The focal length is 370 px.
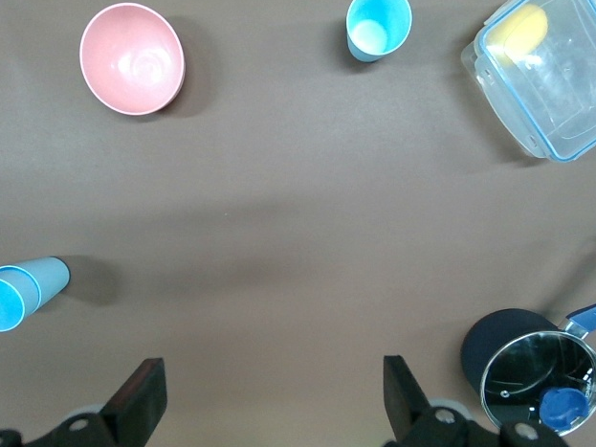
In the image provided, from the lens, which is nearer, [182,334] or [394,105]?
[394,105]

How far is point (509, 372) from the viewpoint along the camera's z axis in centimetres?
57.2

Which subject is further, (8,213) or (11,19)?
(8,213)

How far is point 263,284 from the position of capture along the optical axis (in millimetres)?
585

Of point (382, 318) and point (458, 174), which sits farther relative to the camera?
point (382, 318)

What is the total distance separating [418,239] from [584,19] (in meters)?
0.341

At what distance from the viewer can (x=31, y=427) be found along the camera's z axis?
0.652m

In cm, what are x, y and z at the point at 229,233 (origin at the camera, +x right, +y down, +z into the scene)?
(-10.6, 1.5, 57.0)

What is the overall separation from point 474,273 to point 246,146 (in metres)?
0.399

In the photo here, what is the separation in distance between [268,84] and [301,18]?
98 mm

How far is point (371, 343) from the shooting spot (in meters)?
0.599

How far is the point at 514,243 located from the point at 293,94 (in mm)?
400

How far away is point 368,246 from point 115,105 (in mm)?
413

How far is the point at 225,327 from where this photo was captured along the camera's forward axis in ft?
1.974

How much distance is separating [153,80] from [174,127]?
0.069m

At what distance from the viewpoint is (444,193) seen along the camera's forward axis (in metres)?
0.547

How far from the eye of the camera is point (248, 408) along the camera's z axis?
63.1cm

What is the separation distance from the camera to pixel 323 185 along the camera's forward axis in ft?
1.806

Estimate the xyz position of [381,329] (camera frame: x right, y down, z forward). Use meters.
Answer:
(0.134, 0.171, 0.594)

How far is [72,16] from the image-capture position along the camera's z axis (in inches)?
20.30

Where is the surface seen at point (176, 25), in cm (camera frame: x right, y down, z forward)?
(-16.9, -27.5, 51.3)
